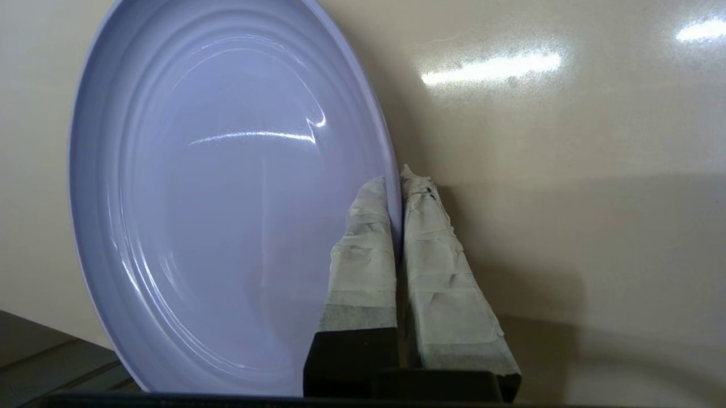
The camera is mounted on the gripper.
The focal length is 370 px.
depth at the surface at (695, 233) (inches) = 4.0
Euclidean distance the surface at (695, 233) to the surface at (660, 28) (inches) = 2.2
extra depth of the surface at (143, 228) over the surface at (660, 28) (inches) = 4.4
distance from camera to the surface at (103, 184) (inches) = 8.1
